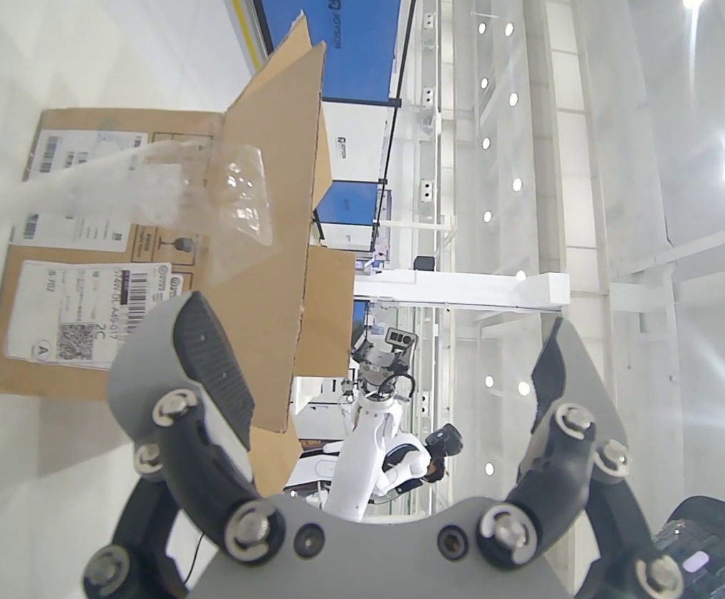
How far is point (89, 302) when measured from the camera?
255 mm

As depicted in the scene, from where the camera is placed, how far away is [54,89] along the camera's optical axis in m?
0.290

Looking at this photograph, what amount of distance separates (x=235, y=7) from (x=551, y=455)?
2.859 meters

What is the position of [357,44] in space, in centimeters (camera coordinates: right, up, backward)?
(-4.6, 186.7, -244.9)

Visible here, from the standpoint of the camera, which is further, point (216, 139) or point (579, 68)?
point (579, 68)

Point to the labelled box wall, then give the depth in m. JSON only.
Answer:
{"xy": [94, 262], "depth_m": 0.260}

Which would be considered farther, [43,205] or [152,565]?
[43,205]

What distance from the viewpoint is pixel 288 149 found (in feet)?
0.705

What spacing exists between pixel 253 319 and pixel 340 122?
11.498 ft

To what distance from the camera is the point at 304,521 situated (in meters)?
0.060

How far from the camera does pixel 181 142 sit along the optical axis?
0.277 meters

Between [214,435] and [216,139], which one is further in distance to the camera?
[216,139]

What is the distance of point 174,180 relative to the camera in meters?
0.272

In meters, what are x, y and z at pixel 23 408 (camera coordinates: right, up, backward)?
(-0.287, -0.092, -0.284)

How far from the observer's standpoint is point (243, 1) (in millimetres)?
2143

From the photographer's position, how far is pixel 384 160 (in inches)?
149.91

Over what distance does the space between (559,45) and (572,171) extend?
199.6 centimetres

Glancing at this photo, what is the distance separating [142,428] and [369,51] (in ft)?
10.091
